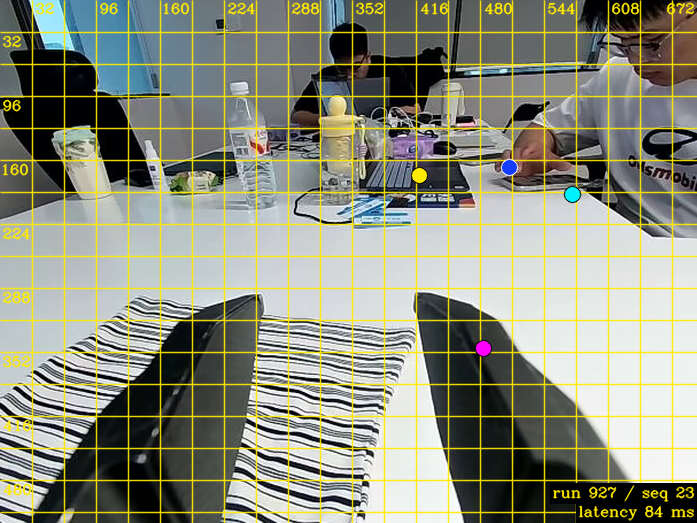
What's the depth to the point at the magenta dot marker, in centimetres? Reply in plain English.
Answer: Looks like 6.5 cm.
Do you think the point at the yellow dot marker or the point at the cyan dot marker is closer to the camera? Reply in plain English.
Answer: Looks like the point at the cyan dot marker.
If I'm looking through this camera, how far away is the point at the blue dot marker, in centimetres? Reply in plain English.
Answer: 83.2 cm, roughly.
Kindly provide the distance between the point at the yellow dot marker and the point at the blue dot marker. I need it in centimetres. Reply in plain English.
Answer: Estimated: 20.3 cm.
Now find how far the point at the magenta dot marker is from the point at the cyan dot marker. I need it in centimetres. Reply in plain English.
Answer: Around 81.1 cm.
